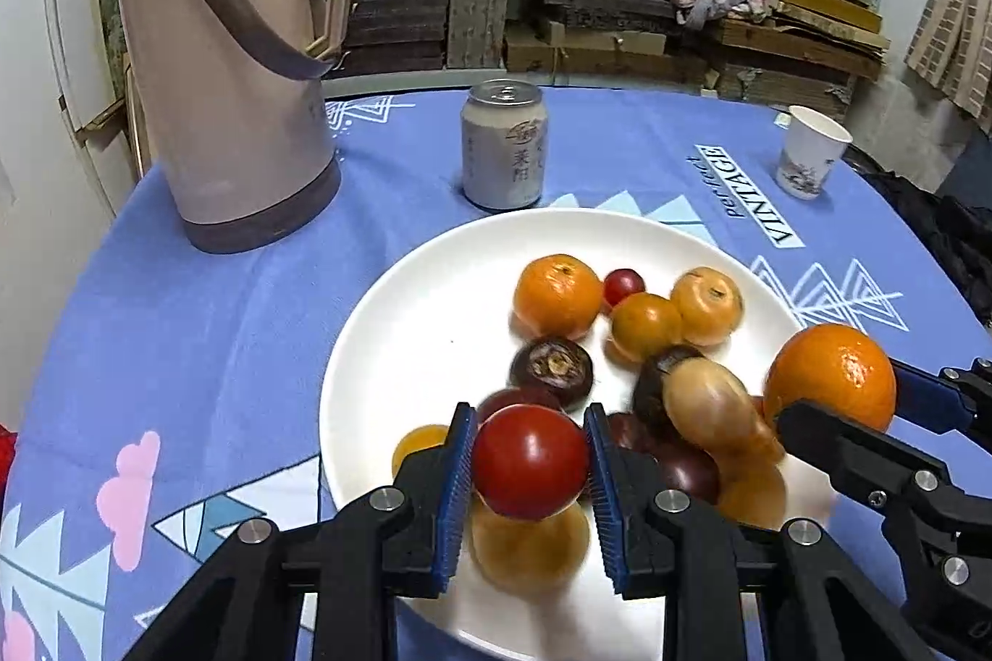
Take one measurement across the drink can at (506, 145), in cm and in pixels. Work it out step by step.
True size ≈ 6.3 cm
Opposite edges: (460, 145), (547, 145)
Apparent size = 547 - 460 = 87 px
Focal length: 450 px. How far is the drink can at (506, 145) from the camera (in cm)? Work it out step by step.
Depth = focal length × true size / apparent size = 450 × 6.3 / 87 = 32.6 cm
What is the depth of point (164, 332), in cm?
23.4
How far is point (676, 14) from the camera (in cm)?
102.9
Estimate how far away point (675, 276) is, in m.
0.27
